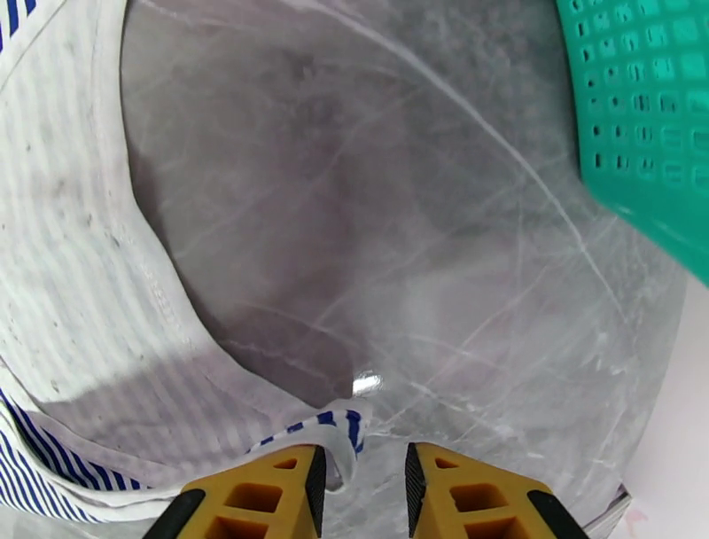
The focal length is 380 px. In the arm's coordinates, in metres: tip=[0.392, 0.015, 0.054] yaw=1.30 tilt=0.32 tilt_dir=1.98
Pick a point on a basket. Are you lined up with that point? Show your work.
Basket: at (647, 116)
Spot straight below the gripper: (340, 373)
Offset right in the image ~ 0.089 m
Offset up in the image ~ 0.094 m
Image right, in the arm's axes = (cos(yaw), sin(yaw)) = (cos(1.30), sin(1.30)) = (0.267, 0.964)
Image up, in the arm's axes = (-sin(yaw), cos(yaw)) = (-0.964, 0.267)
Move = offset right * image right + offset up * image up = 0.089 * (0.267, 0.964) + 0.094 * (-0.964, 0.267) = (-0.067, 0.111) m
Goal = tip + move = (0.392, 0.015) + (-0.067, 0.111) = (0.325, 0.126) m
Distance to move = sqrt((-0.067)**2 + 0.111**2) = 0.130 m
Lined up (within 0.02 m)? 0.130 >= 0.02, so no
